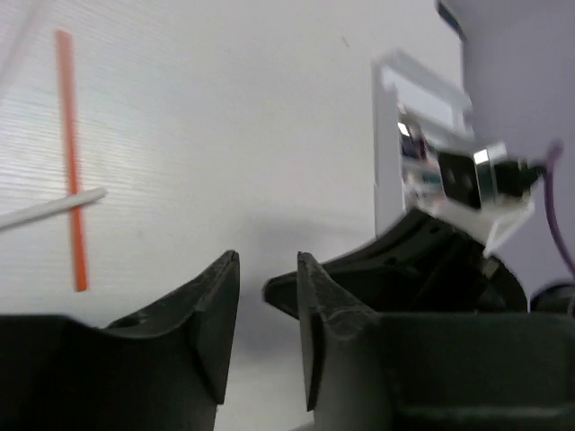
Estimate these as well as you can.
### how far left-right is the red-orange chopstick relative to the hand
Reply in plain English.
15.3 cm left.

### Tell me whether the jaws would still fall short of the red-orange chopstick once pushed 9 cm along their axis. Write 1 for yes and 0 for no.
1

